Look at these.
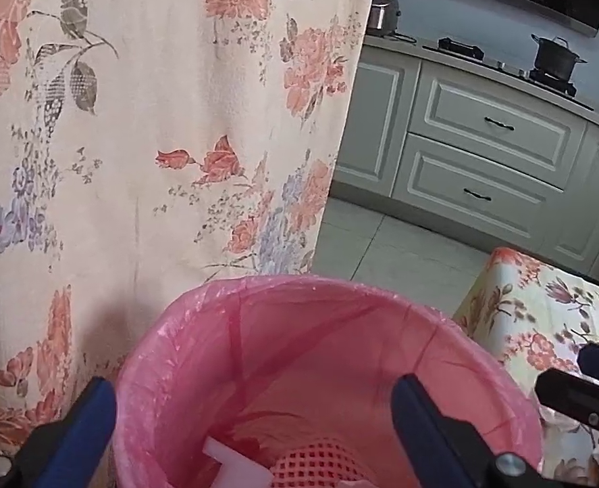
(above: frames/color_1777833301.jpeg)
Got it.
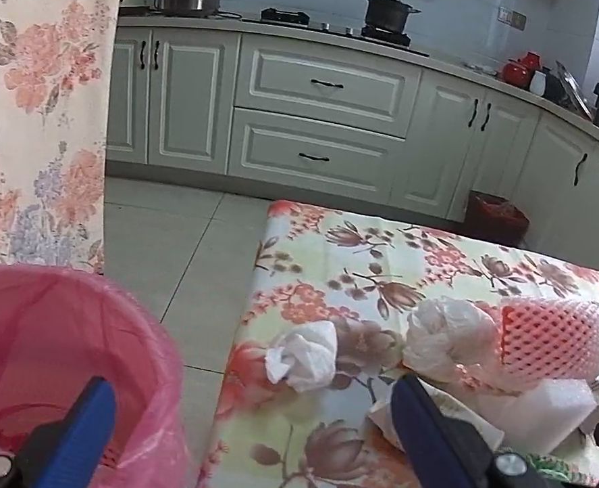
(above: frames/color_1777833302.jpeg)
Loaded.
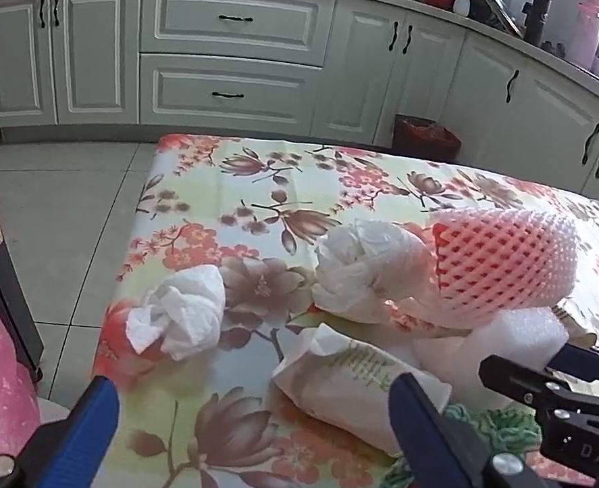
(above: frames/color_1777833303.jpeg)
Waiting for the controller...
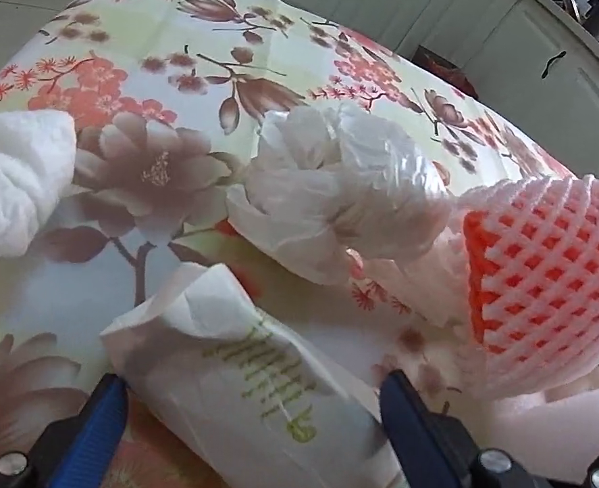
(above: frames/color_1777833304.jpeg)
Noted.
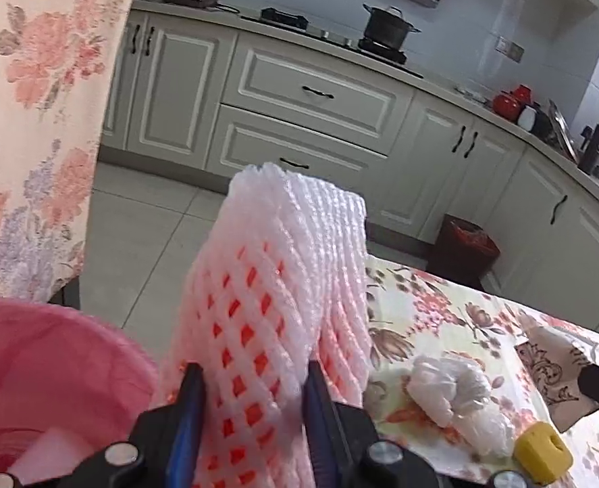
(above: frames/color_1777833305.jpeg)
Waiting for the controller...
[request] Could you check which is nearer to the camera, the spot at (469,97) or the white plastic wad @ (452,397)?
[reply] white plastic wad @ (452,397)
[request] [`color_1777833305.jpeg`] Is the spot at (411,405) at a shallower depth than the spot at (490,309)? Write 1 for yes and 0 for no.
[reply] 1
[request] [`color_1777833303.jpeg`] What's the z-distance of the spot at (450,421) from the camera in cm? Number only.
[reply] 9.0
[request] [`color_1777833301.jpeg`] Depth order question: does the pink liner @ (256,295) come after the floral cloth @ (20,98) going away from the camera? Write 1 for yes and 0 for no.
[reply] 1
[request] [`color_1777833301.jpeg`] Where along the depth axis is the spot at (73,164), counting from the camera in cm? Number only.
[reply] 21.0
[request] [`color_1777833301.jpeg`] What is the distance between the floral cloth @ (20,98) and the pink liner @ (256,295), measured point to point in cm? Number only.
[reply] 20.1
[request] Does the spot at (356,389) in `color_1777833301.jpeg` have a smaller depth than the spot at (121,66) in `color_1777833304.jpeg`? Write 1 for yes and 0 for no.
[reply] 0
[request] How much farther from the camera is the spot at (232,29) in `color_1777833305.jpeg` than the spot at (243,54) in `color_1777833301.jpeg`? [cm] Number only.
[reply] 118.2
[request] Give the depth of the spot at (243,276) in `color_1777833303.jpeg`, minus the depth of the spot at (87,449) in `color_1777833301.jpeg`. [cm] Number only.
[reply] 22.9
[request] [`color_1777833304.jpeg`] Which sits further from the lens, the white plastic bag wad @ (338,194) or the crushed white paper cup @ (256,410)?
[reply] white plastic bag wad
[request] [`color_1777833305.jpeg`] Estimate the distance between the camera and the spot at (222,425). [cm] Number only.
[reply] 10.9
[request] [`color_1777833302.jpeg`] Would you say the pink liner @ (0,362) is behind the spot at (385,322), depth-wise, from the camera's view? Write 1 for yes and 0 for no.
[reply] 0
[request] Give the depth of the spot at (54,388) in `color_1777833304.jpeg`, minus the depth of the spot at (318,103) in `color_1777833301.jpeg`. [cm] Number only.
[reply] -43.9
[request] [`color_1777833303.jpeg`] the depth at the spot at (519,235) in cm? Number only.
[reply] 23.5
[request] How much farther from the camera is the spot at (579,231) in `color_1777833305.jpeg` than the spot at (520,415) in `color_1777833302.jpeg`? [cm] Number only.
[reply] 97.8
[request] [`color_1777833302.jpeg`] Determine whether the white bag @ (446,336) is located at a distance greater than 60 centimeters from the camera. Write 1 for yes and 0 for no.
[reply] 0
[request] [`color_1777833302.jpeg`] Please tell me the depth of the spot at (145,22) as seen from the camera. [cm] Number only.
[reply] 149.8
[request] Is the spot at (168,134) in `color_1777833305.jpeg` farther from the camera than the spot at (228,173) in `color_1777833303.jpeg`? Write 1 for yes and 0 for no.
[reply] 1
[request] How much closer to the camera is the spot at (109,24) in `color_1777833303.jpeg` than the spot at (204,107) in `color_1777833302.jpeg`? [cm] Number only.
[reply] 34.5
